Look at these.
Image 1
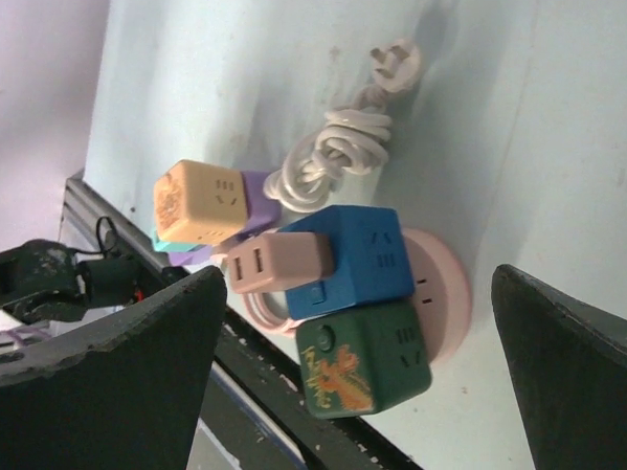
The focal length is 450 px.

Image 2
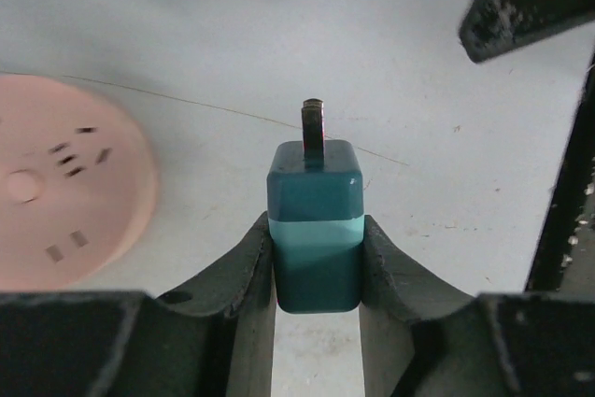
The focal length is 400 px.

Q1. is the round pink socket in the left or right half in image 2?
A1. left

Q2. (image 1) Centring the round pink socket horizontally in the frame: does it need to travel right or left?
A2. left

